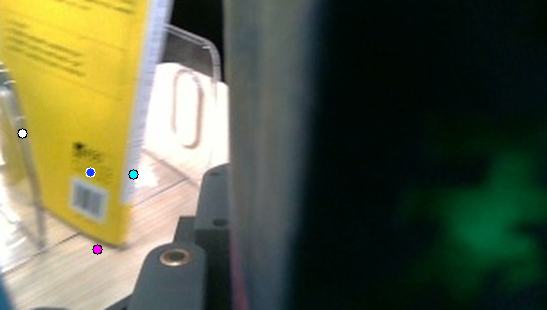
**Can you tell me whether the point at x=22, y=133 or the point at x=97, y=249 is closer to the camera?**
point at x=22, y=133

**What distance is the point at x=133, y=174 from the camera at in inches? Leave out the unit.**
11.2

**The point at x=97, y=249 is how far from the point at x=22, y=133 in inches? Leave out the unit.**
4.4

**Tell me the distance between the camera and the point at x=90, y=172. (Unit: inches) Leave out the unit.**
11.1

